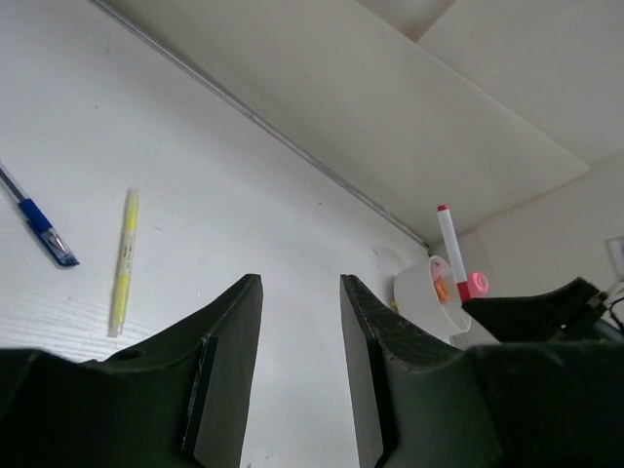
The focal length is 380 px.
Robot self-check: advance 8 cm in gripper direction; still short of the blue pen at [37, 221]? Yes
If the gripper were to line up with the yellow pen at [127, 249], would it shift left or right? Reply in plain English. It's left for the yellow pen at [127, 249].
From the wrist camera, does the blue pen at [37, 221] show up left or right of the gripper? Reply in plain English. Easy: left.
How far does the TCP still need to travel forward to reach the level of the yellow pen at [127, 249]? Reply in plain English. 13.7 cm ahead.
